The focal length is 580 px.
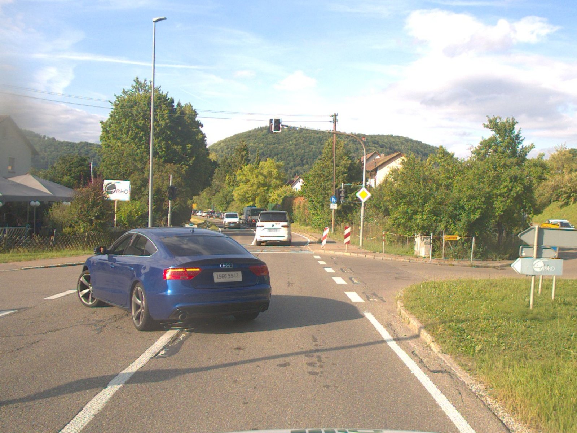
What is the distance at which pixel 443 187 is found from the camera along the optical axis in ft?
111

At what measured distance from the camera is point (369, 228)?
40201 mm

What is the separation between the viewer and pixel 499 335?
7.51m

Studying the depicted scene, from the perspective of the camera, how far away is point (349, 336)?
784 cm

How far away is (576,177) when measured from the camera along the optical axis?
67.2 m

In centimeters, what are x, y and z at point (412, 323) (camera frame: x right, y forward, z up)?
(184, 864, -152)

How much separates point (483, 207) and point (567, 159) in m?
59.5

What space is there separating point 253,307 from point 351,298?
423 cm

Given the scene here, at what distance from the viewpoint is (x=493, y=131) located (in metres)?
27.8

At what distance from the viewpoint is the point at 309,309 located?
9.95m

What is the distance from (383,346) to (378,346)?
82mm

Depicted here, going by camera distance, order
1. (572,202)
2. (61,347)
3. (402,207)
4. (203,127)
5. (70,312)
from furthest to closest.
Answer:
(203,127) > (572,202) > (402,207) > (70,312) > (61,347)

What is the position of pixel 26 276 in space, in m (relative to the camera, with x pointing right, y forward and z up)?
(-7.49, 16.92, -1.64)

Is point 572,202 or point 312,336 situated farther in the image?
point 572,202

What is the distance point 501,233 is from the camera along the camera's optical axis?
34.5m

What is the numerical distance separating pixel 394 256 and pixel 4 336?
63.0 feet

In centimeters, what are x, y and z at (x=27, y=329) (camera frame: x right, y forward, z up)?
(-377, 854, -155)

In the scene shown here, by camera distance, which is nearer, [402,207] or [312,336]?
[312,336]

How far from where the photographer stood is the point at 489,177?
87.5ft

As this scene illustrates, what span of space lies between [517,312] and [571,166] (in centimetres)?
7597

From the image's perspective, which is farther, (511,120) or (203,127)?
(203,127)

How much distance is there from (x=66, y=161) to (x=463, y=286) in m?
42.3

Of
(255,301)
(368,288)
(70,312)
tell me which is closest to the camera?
(255,301)
